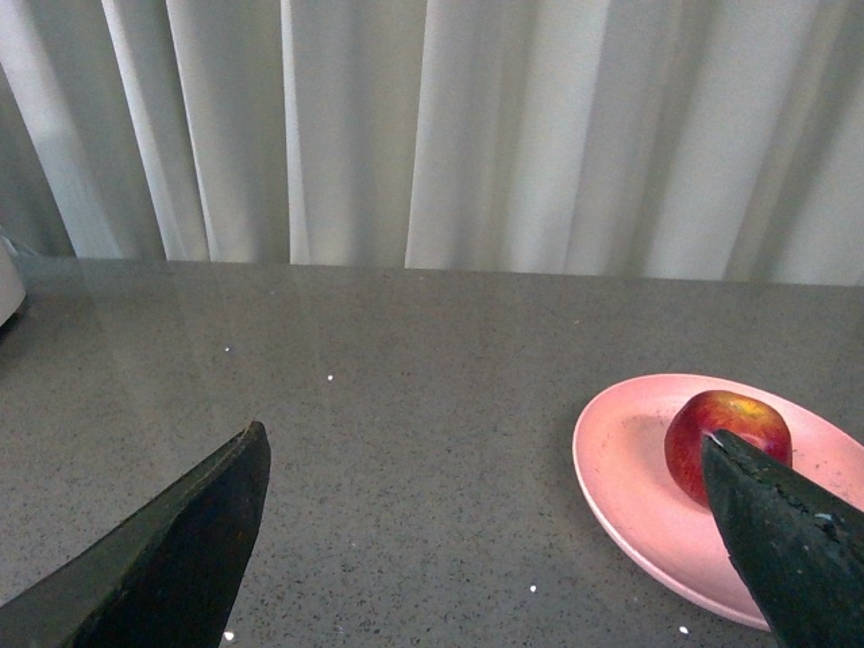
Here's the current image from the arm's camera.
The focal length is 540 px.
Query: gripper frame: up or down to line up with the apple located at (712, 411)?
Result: down
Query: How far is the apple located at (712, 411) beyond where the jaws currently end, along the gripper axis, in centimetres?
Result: 20.7
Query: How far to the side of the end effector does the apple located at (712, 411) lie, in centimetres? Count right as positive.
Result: 18.0
